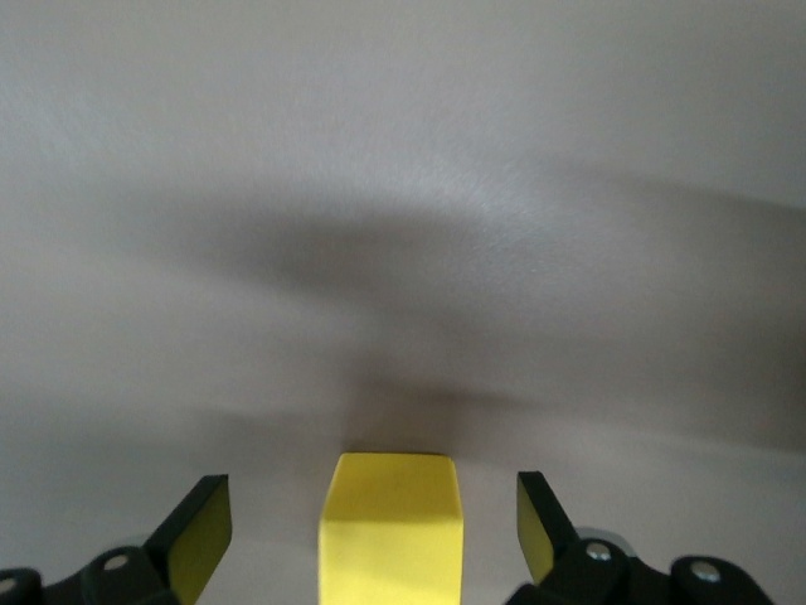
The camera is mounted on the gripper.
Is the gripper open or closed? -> The gripper is open.
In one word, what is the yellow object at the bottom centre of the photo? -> Block
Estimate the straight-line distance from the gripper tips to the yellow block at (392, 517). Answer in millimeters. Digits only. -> 13
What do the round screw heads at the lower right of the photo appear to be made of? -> They appear to be made of metal.
